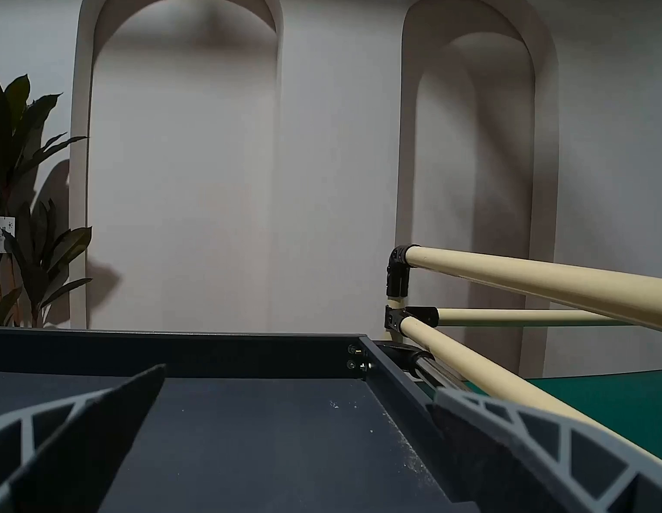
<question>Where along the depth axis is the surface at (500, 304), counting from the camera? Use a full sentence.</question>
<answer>The z-distance from the camera to the surface at (500, 304) is 244.1 centimetres.</answer>
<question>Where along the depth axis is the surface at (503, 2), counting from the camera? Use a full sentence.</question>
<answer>The z-distance from the camera to the surface at (503, 2) is 220.1 centimetres.</answer>
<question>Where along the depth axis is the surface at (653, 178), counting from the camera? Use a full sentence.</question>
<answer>The z-distance from the camera to the surface at (653, 178) is 242.8 centimetres.</answer>
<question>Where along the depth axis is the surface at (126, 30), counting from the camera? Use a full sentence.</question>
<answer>The z-distance from the camera to the surface at (126, 30) is 180.8 centimetres.</answer>
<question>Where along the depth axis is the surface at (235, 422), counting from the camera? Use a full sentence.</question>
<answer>The z-distance from the camera to the surface at (235, 422) is 40.9 centimetres.</answer>
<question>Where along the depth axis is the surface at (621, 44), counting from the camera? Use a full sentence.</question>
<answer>The z-distance from the camera to the surface at (621, 44) is 231.6 centimetres.</answer>
